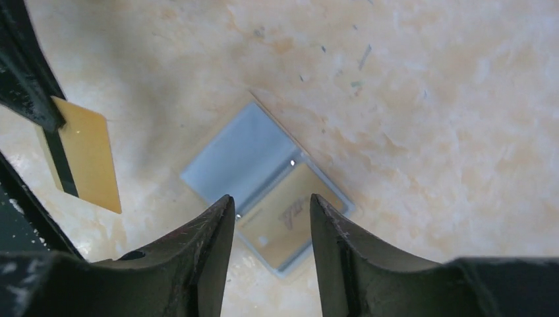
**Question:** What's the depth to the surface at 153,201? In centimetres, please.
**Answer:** 27.2 centimetres, roughly.

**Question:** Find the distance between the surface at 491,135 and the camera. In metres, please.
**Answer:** It's 0.266 metres away.

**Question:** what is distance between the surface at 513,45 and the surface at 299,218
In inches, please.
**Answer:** That's roughly 10.1 inches.

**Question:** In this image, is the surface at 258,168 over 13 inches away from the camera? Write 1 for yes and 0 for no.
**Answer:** 0

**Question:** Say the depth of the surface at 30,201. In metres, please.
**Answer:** 0.274 metres from the camera.

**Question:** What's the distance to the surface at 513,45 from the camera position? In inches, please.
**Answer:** It's roughly 10.3 inches from the lens.

